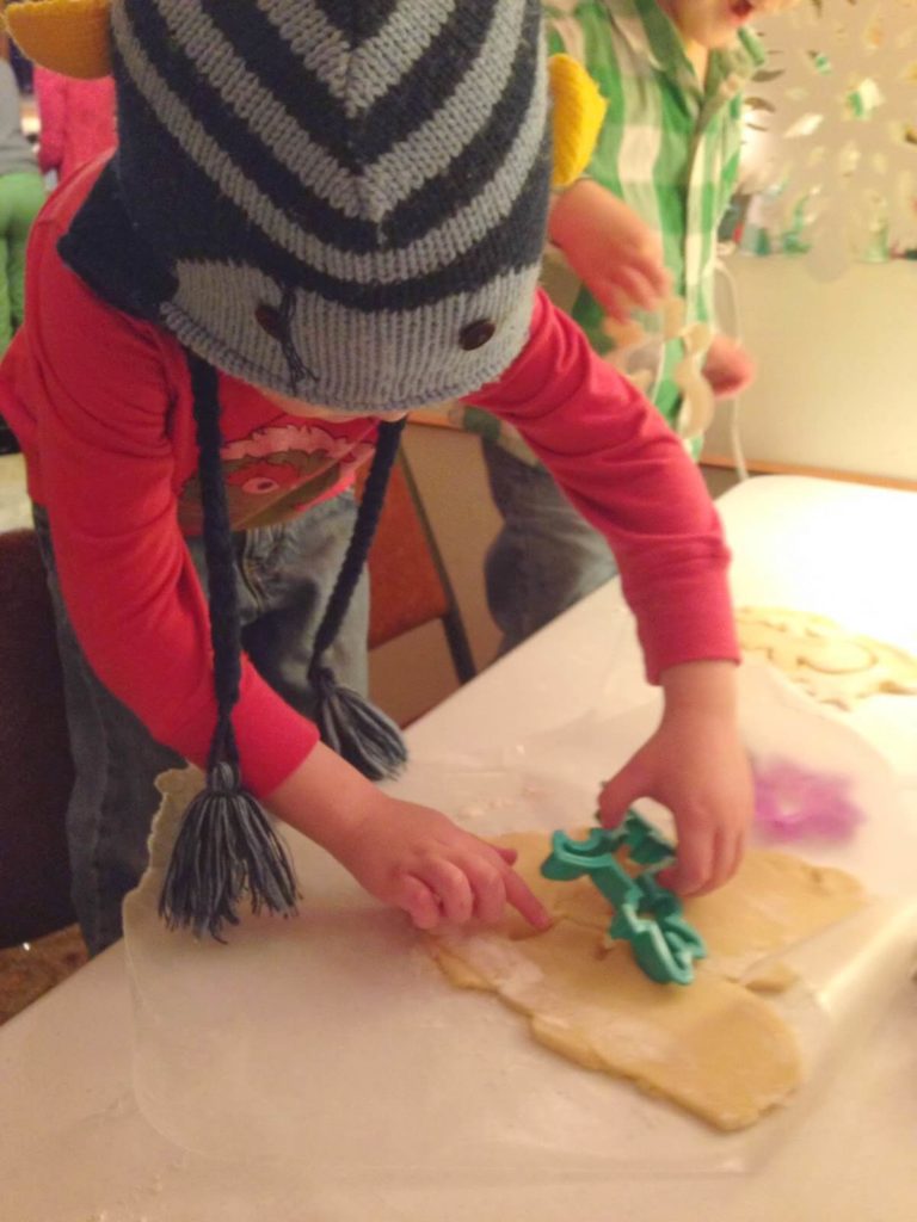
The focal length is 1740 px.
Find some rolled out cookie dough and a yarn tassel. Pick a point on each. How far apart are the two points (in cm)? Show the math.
Rolled out cookie dough: at (646, 1014), depth ≈ 79.7 cm
Yarn tassel: at (222, 809), depth ≈ 84.6 cm
Offset in the image plane ≈ 21.9 cm
Depth offset = 84.6 - 79.7 = 4.9 cm
Total distance = √(offset in the image plane² + depth offset²) = √(21.9² + 4.9²) = 22.4 cm
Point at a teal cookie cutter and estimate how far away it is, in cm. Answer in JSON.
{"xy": [633, 895], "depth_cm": 84.0}
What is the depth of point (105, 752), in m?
1.04
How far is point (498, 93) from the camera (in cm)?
71.4
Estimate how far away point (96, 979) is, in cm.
81.7
